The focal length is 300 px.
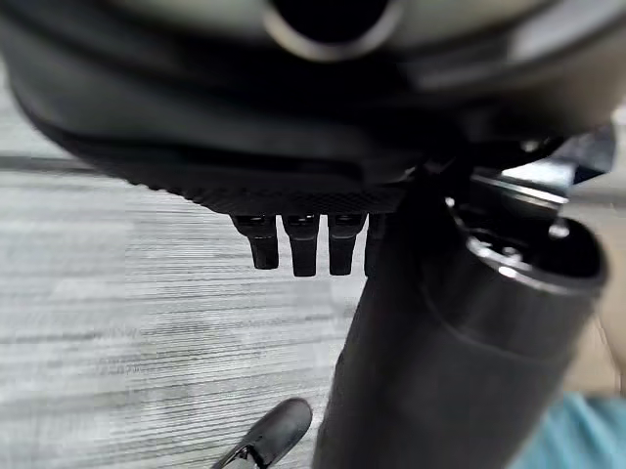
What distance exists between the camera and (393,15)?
3.9 centimetres

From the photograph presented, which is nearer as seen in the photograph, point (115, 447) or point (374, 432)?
point (374, 432)

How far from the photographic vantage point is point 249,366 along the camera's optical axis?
24.02 inches

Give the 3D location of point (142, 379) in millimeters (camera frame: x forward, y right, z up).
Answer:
(568, -354, -256)

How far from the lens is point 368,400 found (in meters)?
0.074

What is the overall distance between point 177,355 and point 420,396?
0.648 meters

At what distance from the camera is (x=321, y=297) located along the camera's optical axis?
706 millimetres

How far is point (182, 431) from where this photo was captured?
0.542 m

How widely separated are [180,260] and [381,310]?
2.311 feet

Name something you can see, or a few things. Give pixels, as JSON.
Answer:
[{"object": "blue cushion", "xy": [577, 434]}]

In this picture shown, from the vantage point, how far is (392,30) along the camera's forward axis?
4.0cm

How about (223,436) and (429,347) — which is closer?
(429,347)

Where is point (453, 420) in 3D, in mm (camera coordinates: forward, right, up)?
(65, 27, -38)

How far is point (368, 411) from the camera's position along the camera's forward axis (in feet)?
0.246

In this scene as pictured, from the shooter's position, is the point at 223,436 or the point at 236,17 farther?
the point at 223,436

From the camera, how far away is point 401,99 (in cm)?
4.8

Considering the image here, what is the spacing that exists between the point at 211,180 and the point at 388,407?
66 millimetres

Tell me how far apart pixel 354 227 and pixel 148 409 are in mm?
627
